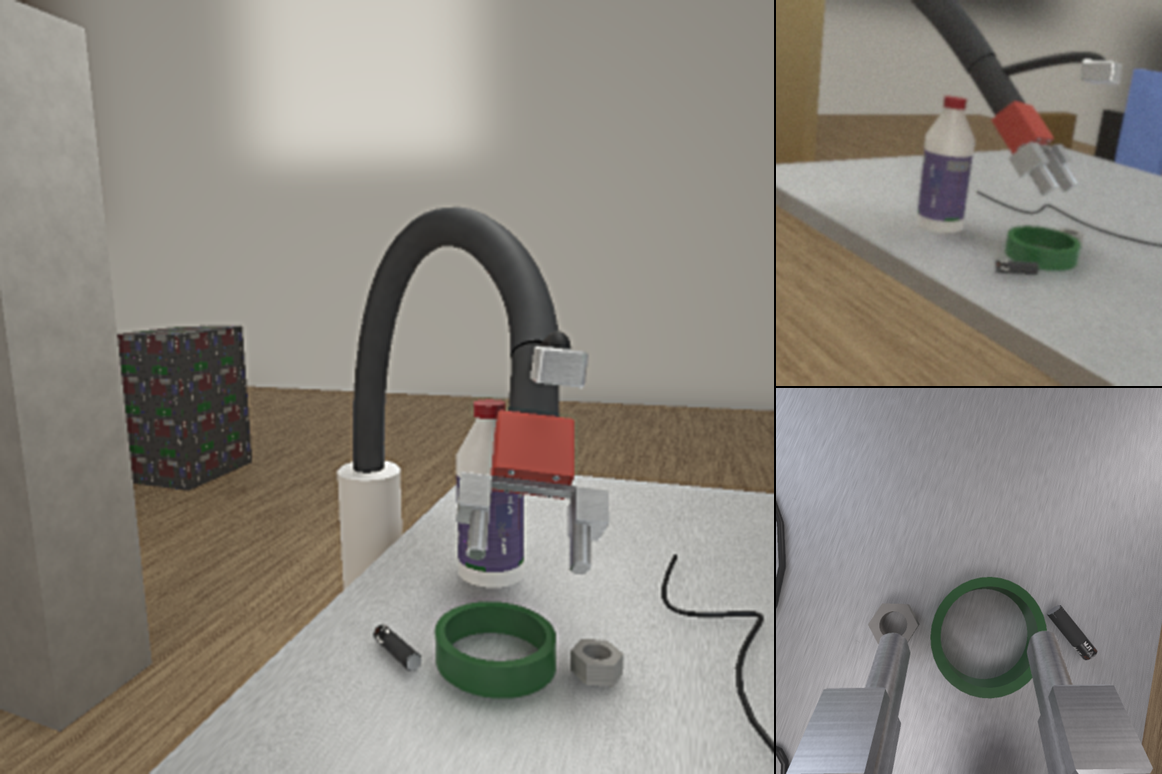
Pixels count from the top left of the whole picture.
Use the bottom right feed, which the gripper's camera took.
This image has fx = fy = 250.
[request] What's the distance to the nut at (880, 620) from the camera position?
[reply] 18.8 cm.
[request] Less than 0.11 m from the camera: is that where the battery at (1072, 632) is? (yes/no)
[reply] No.
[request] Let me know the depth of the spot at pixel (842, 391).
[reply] 22.2 cm.
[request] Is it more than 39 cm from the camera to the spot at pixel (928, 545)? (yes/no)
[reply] No.
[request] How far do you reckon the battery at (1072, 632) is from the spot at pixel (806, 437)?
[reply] 28.0 cm.
